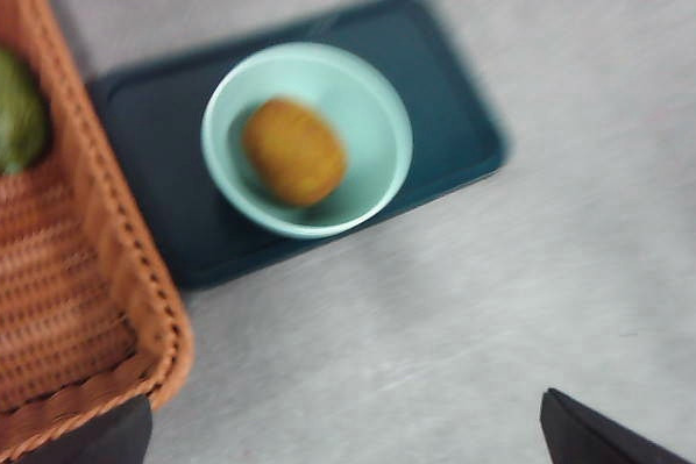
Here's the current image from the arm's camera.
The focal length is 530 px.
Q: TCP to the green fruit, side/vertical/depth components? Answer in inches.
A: Left by 7in / up by 2in / forward by 8in
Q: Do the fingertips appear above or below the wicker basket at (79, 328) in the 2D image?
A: Below
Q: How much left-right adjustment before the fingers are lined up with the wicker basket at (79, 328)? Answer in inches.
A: Left by 6in
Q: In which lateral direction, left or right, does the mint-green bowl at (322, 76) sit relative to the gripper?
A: Left
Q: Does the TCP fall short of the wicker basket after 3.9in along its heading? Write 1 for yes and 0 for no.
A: 1
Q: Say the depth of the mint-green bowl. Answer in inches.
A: 14in
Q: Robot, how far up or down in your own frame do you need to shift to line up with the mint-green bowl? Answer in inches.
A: Up by 3in
